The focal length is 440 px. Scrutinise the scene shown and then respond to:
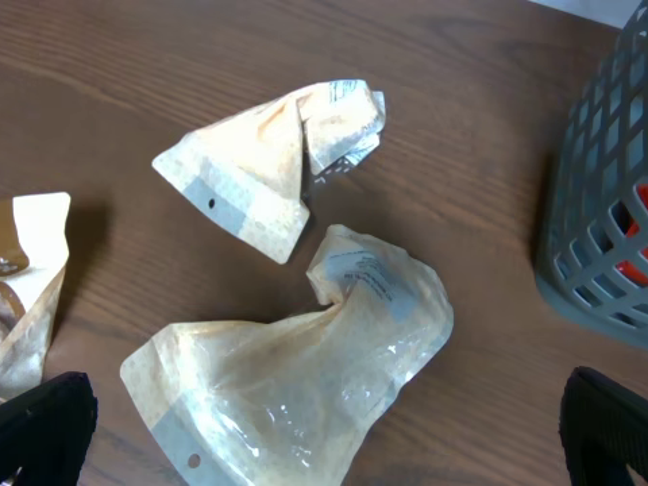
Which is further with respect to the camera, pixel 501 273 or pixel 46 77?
pixel 46 77

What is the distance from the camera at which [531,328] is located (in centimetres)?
34.5

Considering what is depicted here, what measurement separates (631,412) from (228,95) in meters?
0.405

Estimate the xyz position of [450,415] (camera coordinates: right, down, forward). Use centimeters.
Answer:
(8.7, 11.9, 30.7)

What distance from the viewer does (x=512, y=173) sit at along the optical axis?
1.356ft

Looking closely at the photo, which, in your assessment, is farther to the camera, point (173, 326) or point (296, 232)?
point (296, 232)

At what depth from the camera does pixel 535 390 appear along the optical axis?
32.3cm

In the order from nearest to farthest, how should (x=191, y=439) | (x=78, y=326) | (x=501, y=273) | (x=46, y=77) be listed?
(x=191, y=439) → (x=78, y=326) → (x=501, y=273) → (x=46, y=77)

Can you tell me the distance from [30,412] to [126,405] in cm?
23.8

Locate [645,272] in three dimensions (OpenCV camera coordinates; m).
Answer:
(0.180, 0.016, 0.252)

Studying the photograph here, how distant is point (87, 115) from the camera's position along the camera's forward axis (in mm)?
384

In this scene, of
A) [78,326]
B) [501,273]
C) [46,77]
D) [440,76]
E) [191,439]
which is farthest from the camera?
[440,76]

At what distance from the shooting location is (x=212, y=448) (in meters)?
0.262

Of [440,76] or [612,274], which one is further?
[440,76]

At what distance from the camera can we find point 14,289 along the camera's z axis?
0.263 m

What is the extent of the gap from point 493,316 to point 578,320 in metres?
0.064

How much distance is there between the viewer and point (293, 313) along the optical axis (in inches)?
12.80

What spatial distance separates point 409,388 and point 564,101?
1.142 feet

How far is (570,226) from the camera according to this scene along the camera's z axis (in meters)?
0.307

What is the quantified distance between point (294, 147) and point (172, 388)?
0.193m

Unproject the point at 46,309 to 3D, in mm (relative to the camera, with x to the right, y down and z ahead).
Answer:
(-180, 43, 273)

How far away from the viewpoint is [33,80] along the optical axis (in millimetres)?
394

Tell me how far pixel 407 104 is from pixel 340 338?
0.871 feet
